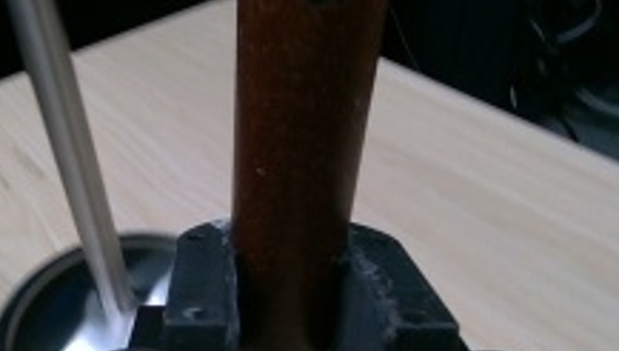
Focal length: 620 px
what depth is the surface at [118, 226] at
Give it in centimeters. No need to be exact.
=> 40
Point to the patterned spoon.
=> not in this picture
